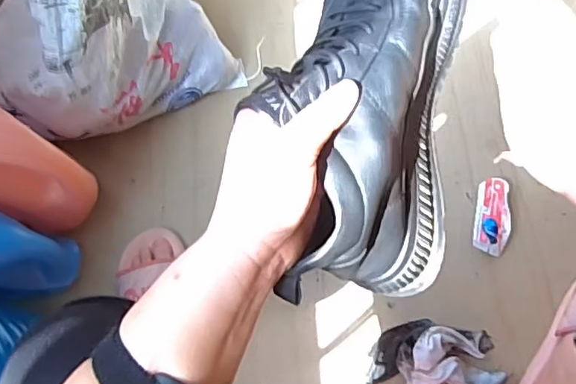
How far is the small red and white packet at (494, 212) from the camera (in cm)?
81.9
